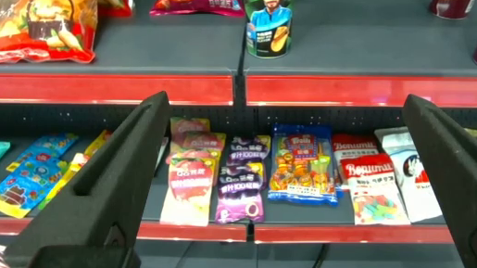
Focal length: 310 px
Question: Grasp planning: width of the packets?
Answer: about 15.0 centimeters

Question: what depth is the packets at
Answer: about 75.8 centimeters

